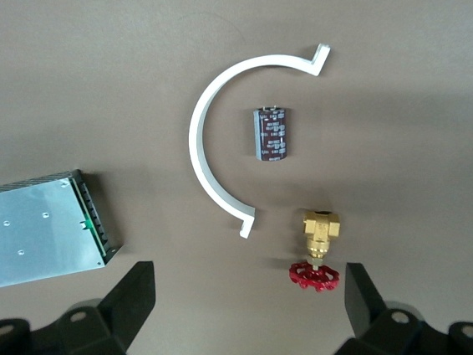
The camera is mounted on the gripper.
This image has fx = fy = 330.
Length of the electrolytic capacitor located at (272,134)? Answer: 0.05 m.
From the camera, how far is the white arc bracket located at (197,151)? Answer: 0.31 m.
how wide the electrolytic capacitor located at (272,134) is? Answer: 0.03 m.
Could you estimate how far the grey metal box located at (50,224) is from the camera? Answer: 0.31 m.
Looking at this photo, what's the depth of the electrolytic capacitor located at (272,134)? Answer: 0.29 m.
